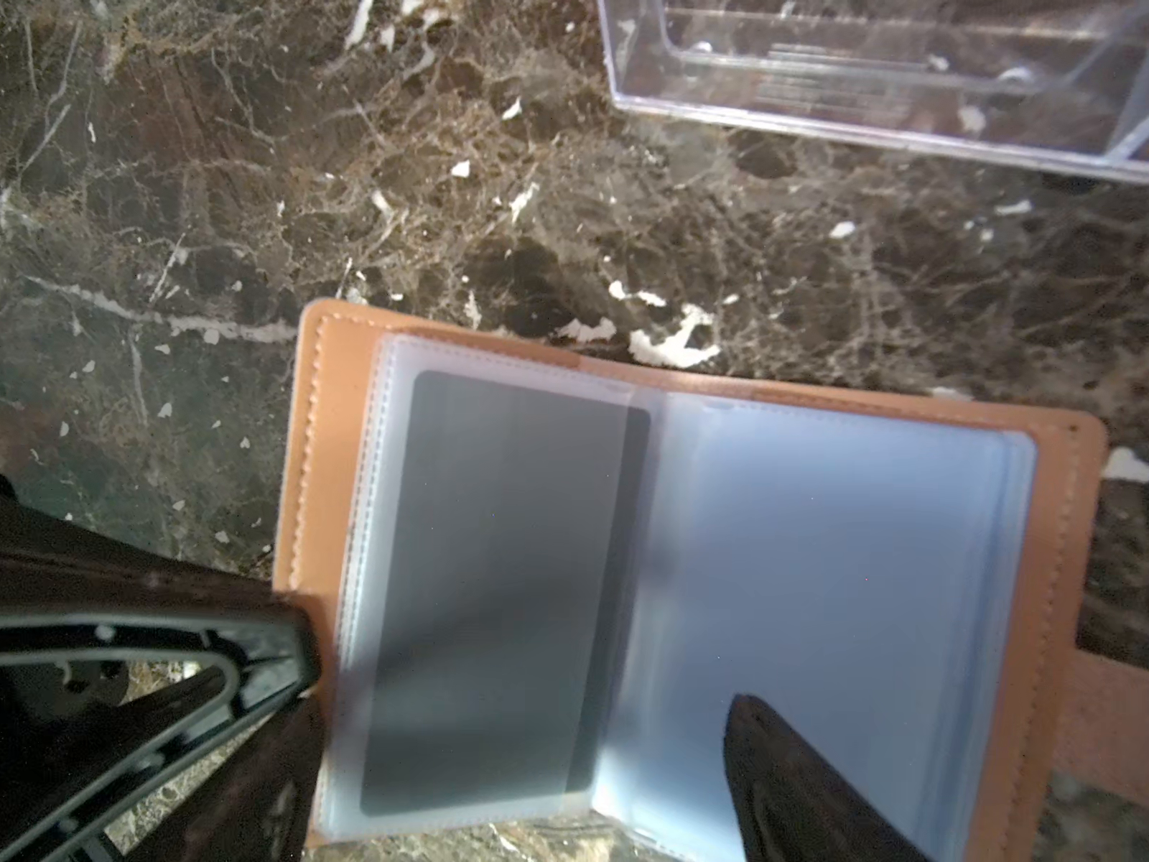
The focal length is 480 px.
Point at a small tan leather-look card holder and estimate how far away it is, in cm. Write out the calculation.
Pixel: (886, 558)
Opposite edges: (275, 563), (1063, 681)
Apparent span = sqrt((1063 - 275)^2 + (681 - 563)^2) = 797 px
Actual span: about 14.8 cm
Depth = focal length * actual span / apparent span = 480 * 14.8 / 797 = 8.9 cm
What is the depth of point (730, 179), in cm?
11.5
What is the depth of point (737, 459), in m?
0.105
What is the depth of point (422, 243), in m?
0.146
